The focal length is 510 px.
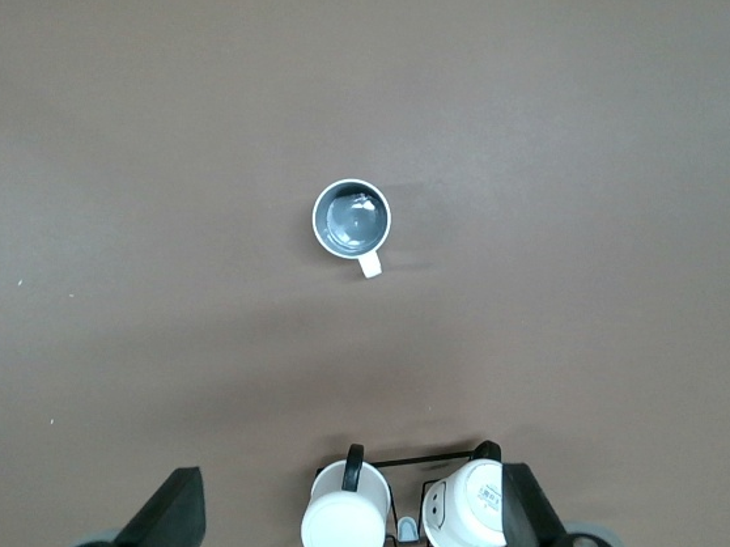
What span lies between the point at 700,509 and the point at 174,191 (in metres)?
0.80

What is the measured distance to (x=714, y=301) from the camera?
0.61m

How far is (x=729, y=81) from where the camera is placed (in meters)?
0.58

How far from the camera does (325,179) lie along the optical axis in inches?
24.57

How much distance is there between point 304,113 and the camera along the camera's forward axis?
2.022 ft

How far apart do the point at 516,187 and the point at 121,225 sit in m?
0.49

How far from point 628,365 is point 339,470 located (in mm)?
385

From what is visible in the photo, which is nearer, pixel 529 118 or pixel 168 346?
pixel 529 118

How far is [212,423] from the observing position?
666 millimetres

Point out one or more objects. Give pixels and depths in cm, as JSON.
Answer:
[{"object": "cup", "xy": [353, 217], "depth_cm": 61.7}]

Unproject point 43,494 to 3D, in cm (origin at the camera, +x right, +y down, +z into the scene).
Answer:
(-43.4, 29.8, 68.7)

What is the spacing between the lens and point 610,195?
60.5 cm

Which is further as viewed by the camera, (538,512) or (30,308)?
(30,308)

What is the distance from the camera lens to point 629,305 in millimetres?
618

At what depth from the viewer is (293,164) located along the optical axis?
2.047 ft

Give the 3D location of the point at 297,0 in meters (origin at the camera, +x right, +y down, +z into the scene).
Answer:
(-0.078, -0.319, 0.602)

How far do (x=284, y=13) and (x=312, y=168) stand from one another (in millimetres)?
180
